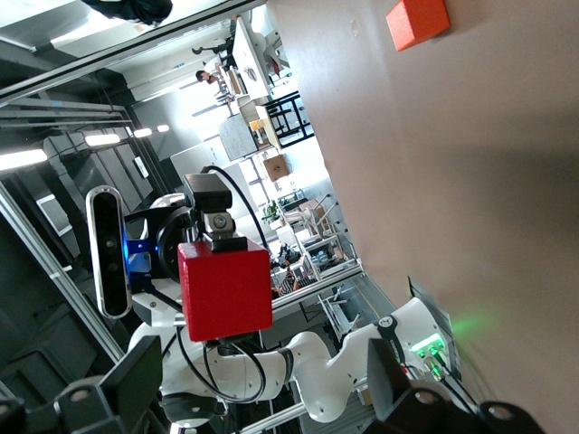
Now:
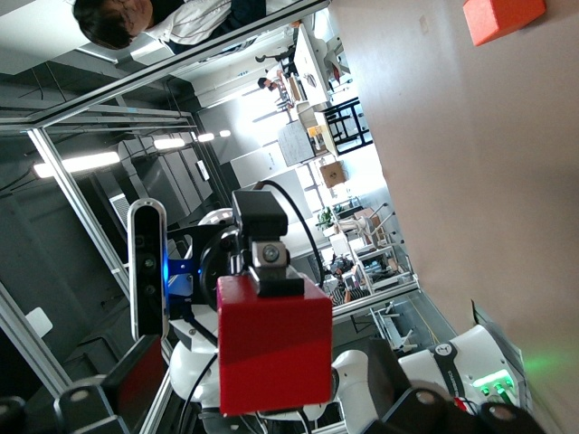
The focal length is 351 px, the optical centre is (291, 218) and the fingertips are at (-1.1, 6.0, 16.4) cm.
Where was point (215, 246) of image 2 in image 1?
[170, 224]
